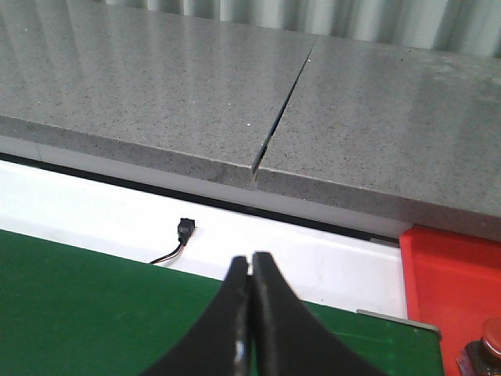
Relative to the gripper, is the red button @ column 488, row 339 on the left? No.
What's the distance to the red button @ column 488, row 339 from the camera position? No need to be exact. 358 mm.
In the robot's wrist image, does the tool tip move up or down to aim at the red button @ column 488, row 339? Down.
